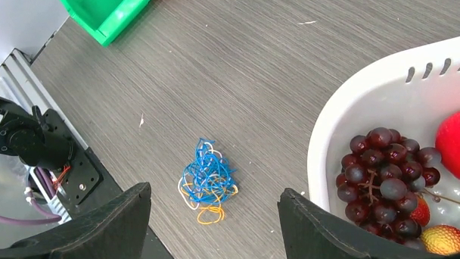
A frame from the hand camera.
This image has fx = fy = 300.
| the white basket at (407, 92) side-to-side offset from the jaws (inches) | right 6 |
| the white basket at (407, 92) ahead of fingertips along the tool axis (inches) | 5 |
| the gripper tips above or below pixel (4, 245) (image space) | above |
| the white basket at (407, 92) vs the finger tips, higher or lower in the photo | higher |
